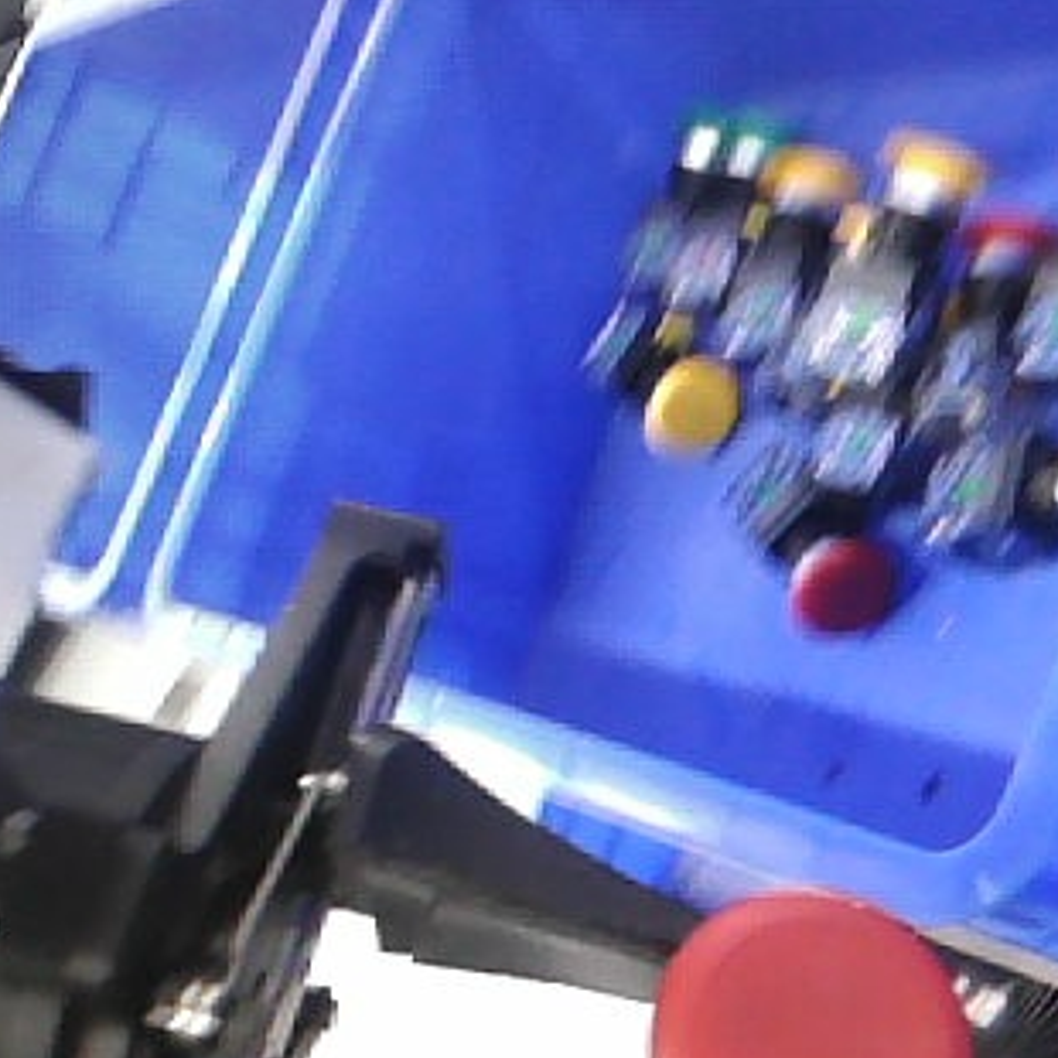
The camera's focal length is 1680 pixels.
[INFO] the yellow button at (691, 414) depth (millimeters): 658
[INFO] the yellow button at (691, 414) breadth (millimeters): 37
